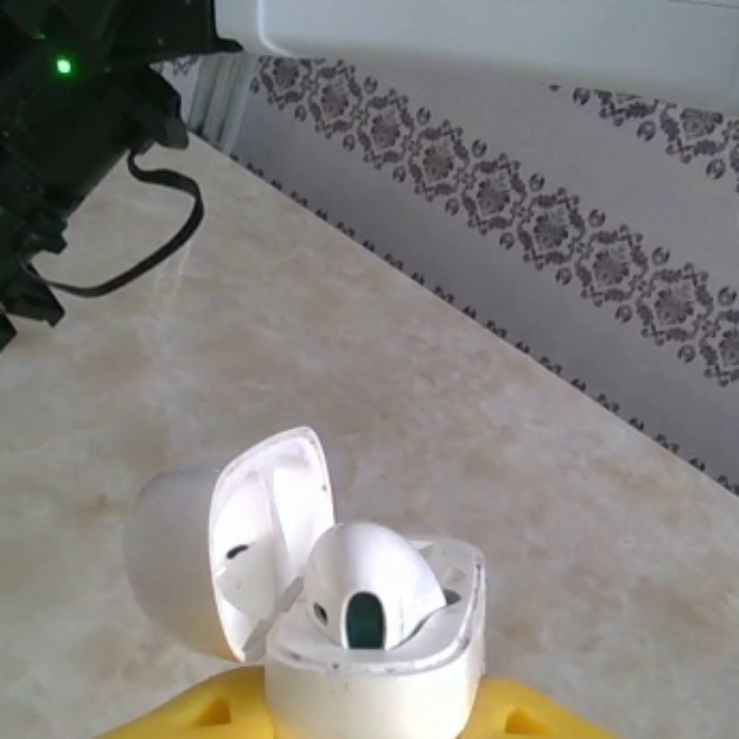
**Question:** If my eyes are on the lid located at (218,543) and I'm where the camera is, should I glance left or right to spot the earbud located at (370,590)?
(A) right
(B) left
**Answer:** A

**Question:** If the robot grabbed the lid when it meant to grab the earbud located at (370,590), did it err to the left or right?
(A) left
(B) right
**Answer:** A

